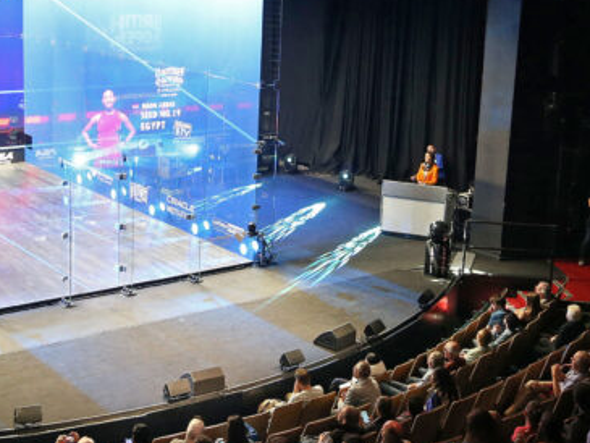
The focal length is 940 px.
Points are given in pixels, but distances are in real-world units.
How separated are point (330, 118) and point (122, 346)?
30.1 ft

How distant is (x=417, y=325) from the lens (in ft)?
35.5

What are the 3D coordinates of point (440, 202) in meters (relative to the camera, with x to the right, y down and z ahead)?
(2.19, -0.29, 14.20)

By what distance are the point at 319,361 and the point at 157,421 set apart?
2.07m

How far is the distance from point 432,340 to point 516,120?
3706 mm

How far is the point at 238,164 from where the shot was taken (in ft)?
44.9

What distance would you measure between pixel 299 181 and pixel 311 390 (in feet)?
32.6

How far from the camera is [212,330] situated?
10613mm

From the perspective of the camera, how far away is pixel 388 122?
16.9 metres

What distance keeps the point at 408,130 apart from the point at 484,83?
3.34m

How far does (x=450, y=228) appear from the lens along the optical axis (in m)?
13.3

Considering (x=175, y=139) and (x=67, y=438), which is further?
(x=175, y=139)

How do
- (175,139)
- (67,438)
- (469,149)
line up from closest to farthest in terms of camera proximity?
(67,438), (175,139), (469,149)

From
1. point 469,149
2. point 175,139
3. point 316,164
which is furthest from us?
point 316,164

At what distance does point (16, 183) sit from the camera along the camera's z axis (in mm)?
16609

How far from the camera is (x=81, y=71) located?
46.7 ft

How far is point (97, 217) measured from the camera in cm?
1344

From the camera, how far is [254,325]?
35.5 feet

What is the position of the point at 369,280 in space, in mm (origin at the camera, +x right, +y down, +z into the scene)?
(981, 768, 12499)

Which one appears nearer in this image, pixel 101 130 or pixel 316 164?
pixel 101 130

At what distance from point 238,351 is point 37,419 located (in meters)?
2.81

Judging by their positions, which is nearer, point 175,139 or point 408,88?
point 175,139

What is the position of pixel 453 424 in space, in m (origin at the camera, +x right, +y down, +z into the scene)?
(1.14, 1.45, 6.90)
